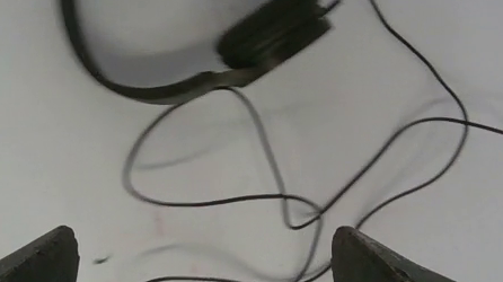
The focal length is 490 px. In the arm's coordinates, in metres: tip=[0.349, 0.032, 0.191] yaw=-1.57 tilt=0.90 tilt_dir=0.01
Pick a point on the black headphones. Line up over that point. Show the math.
Black headphones: pixel (285, 24)
Going straight down, the gripper lands at: (209, 210)
Offset right in the image: about 0.045 m
Offset up in the image: about 0.108 m
Image right, in the arm's axes = (cos(yaw), sin(yaw)) = (cos(-1.57), sin(-1.57)) = (0.001, -1.000)
Image up, in the arm's axes = (-sin(yaw), cos(yaw)) = (1.000, 0.001)
Move = offset right * image right + offset up * image up = 0.045 * (0.001, -1.000) + 0.108 * (1.000, 0.001) = (0.108, -0.045) m
Target = tip + move = (0.349, 0.032) + (0.108, -0.045) = (0.457, -0.013) m
Distance to move = sqrt(0.108^2 + (-0.045)^2) = 0.117 m
Lined up before moving (within 0.02 m)? 0.117 >= 0.02, so no
